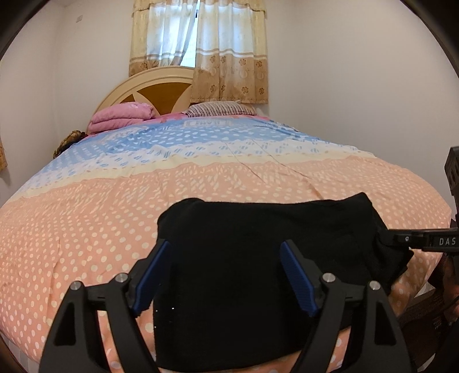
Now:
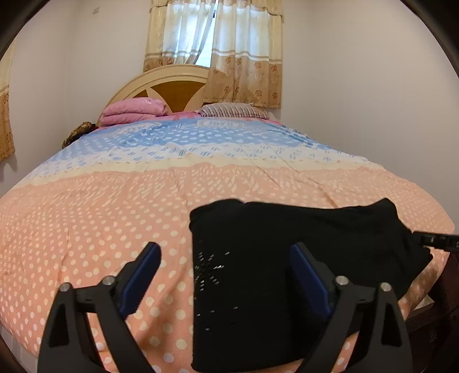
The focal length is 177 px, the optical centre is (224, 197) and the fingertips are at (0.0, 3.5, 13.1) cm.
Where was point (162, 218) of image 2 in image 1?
[144, 220]
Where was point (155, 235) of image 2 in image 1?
[137, 238]
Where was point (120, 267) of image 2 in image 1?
[106, 270]
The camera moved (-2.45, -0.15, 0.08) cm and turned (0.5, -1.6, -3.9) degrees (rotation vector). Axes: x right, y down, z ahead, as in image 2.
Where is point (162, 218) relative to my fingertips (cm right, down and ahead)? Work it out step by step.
Same point in image 1: (144, 220)
Lens distortion: too large to triangulate
Estimated depth ≈ 24.9 cm
Right of the camera ≈ -9.2 cm
Down from the camera ≈ 3.1 cm
From the fingertips = (right, down, depth) − fingertips = (-9.2, 3.1, 24.9) − (0.0, 3.5, 13.1) = (-9.2, -0.4, 11.8) cm
If I closed now, would that point be between the fingertips? no
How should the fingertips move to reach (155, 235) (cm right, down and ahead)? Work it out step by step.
Same point in image 1: (137, 238)
Lens distortion: too large to triangulate
Estimated depth ≈ 21.5 cm
Right of the camera ≈ -9.1 cm
Down from the camera ≈ 5.1 cm
From the fingertips = (right, down, depth) − fingertips = (-9.1, 5.1, 21.5) − (0.0, 3.5, 13.1) = (-9.1, 1.6, 8.4) cm
If I closed now, would that point be between the fingertips? no
